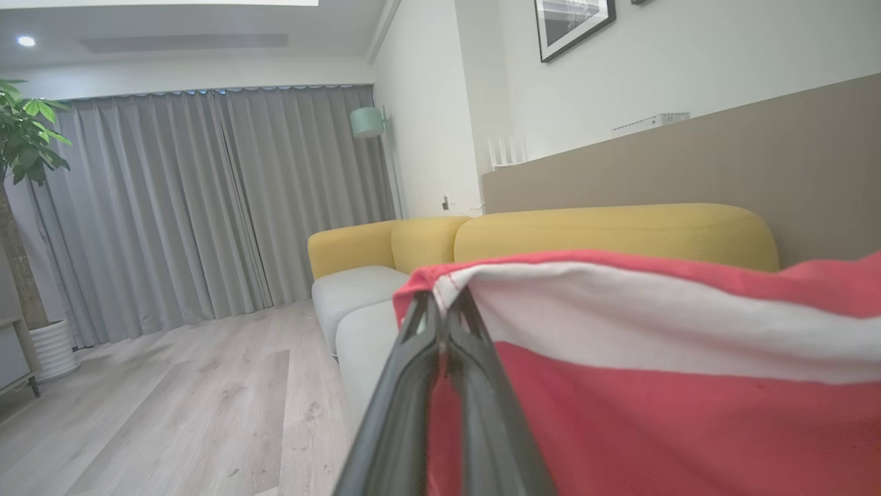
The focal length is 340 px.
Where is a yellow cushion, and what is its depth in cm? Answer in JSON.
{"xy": [690, 231], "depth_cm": 65.4}
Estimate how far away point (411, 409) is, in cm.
6.4
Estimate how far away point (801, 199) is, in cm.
66.2
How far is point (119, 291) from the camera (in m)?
2.821
